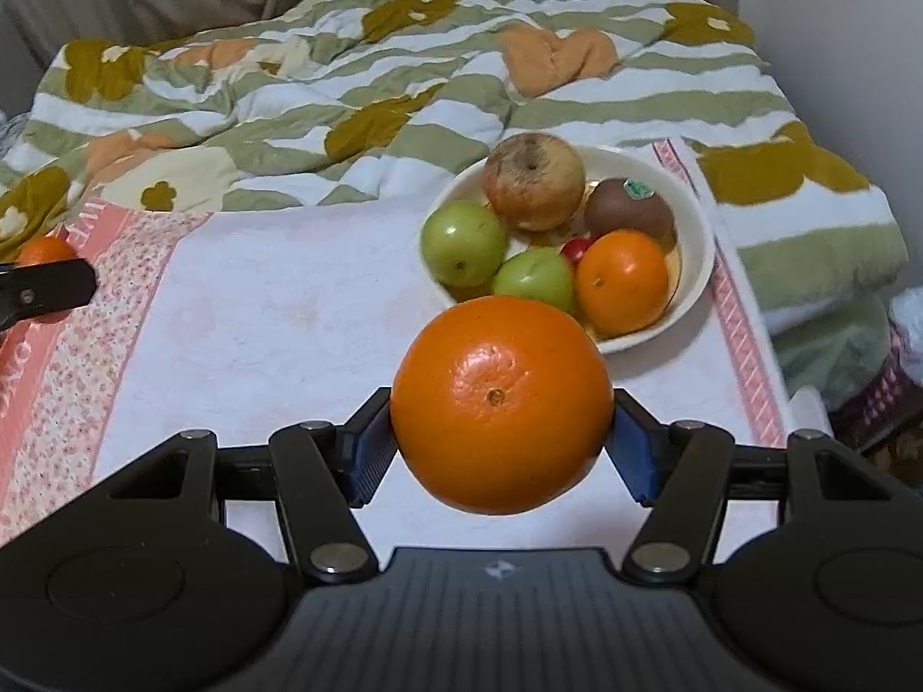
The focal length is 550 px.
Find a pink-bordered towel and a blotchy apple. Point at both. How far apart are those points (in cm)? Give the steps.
Pink-bordered towel: pixel (256, 325), depth ≈ 38.8 cm
Blotchy apple: pixel (535, 181), depth ≈ 37.1 cm
Offset in the image plane ≈ 23.2 cm
Depth offset = 38.8 - 37.1 = 1.7 cm
Distance = sqrt(offset in the image plane^2 + depth offset^2) = sqrt(23.2^2 + 1.7^2) = 23.3 cm
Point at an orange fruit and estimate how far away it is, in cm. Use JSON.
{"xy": [623, 282], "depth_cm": 30.2}
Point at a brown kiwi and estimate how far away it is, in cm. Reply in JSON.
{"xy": [630, 214], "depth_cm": 37.1}
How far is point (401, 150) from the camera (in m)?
0.739
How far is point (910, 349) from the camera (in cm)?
61.0
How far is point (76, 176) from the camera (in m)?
0.859
